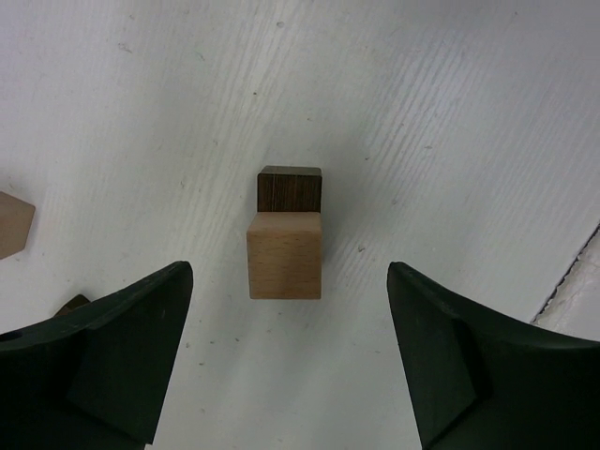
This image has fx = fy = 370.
Q: What's the depth of the dark brown block near x=289, y=188 in this frame?
A: 169 mm
Q: In three-dimensional space, how far apart are the spot at pixel x=399, y=198 and the dark brown block near x=289, y=188?
A: 67 mm
Q: Is the light tan block near x=284, y=255 farther from the camera than the spot at pixel x=491, y=146, or is it the other way around?
A: the spot at pixel x=491, y=146
Q: depth check: the spot at pixel x=135, y=88 vs the spot at pixel x=362, y=354, which is farther
A: the spot at pixel x=362, y=354
Q: Please verify whether the lens is less than 430 mm from the spot at pixel x=569, y=245.
A: yes
Q: Need depth of the spot at pixel x=94, y=323 from the camera.
A: 84 mm
Q: Compute the depth of the spot at pixel x=340, y=339 in camera coordinates.
A: 227 mm
